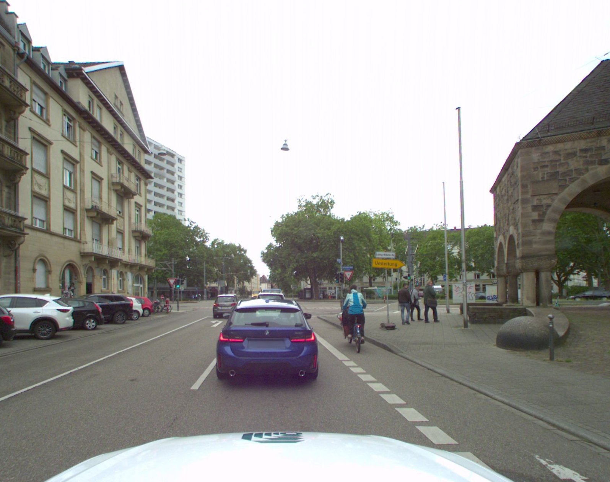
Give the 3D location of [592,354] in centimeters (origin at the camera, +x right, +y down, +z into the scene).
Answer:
(587, 238, 809)

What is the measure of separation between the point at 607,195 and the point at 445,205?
7474 millimetres

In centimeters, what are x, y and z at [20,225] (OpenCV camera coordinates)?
(-1541, -86, 1875)

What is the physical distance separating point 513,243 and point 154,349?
15.6m

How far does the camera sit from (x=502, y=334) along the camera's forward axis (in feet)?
31.0

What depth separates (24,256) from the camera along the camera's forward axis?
20.2m

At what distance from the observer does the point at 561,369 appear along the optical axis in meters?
7.08

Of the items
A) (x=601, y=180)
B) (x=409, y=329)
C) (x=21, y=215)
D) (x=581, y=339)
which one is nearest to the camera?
(x=581, y=339)

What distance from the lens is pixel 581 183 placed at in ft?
47.6

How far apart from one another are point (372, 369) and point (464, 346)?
3.65 metres

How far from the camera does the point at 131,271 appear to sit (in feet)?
121

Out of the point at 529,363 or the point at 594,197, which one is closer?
the point at 529,363

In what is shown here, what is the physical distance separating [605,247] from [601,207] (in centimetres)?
5138

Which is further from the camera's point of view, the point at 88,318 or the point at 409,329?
the point at 88,318

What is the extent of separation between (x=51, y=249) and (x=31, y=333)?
13029 mm

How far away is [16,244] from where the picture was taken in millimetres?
18612

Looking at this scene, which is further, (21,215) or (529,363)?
(21,215)

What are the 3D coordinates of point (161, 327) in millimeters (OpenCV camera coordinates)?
(-7289, 4297, 17659)

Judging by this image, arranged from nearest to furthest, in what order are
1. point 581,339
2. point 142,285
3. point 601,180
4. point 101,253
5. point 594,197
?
point 581,339, point 601,180, point 594,197, point 101,253, point 142,285

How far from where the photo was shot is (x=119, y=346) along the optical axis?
35.4ft

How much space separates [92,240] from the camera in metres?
29.1

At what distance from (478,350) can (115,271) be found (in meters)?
32.4

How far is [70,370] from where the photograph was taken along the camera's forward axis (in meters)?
7.14
